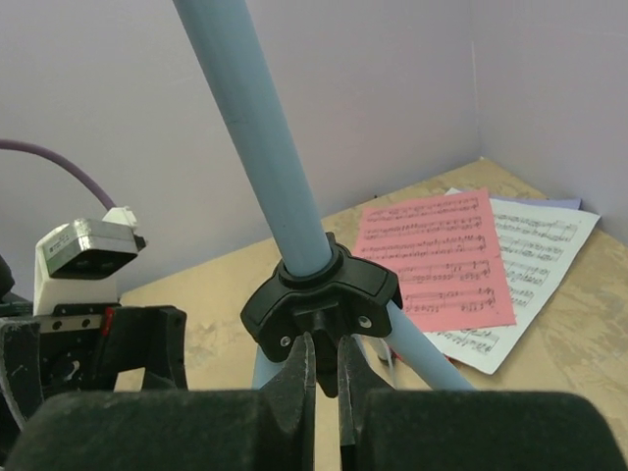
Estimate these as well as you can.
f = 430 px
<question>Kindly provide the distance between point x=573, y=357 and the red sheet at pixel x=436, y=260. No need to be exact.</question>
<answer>0.21 metres.</answer>
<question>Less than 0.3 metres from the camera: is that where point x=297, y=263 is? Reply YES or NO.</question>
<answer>YES.</answer>
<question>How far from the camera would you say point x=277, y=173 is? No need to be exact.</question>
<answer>0.14 metres.</answer>
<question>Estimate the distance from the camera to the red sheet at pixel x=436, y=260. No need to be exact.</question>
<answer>0.58 metres.</answer>
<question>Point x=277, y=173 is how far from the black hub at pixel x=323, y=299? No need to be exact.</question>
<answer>0.05 metres.</answer>
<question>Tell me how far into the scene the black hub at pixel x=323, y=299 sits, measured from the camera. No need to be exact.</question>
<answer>0.16 metres.</answer>
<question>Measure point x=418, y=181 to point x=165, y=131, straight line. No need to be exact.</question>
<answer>0.45 metres.</answer>
